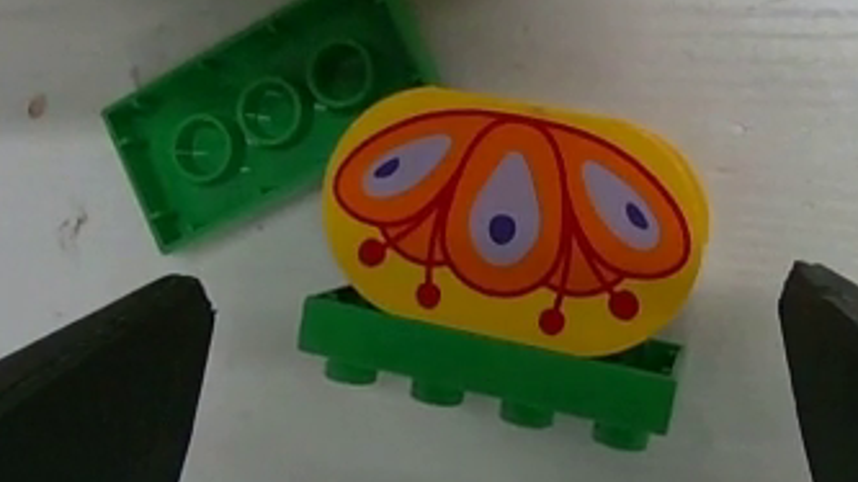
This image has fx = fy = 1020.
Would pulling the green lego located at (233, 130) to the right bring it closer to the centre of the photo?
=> yes
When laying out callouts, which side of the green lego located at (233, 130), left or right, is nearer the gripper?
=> right
